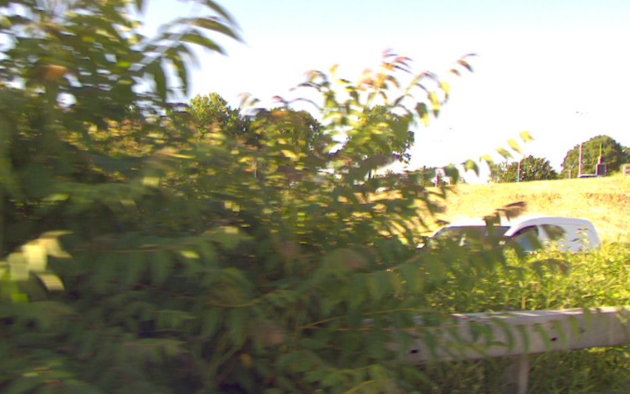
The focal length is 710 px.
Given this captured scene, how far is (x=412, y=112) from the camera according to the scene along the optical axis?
2416 millimetres

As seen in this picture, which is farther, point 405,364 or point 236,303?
point 405,364

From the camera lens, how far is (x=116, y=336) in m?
1.84

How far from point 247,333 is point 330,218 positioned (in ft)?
2.61

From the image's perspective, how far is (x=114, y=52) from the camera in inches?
73.2

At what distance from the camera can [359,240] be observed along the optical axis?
238cm

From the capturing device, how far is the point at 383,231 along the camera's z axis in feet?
8.48

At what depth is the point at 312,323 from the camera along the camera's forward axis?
94.6 inches

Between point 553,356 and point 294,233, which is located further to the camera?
point 553,356

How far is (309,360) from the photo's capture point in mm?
2250

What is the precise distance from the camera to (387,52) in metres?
2.63

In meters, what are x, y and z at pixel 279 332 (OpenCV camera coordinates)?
(-0.11, 0.41, 2.20)

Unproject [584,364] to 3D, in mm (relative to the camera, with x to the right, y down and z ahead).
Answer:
(1570, 967, 4540)

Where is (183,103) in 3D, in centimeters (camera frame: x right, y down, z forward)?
(-38, -26, 204)

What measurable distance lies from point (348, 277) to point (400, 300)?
0.52 meters

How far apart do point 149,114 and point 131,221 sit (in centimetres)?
32

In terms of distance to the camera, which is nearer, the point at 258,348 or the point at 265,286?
the point at 265,286

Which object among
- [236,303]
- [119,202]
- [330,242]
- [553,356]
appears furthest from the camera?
[553,356]

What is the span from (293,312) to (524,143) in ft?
3.23

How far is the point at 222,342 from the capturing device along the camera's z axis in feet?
7.56

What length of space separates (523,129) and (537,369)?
6.44 ft

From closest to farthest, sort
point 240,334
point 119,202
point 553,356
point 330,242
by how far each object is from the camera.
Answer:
point 119,202 < point 240,334 < point 330,242 < point 553,356

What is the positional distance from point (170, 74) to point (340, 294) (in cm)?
95
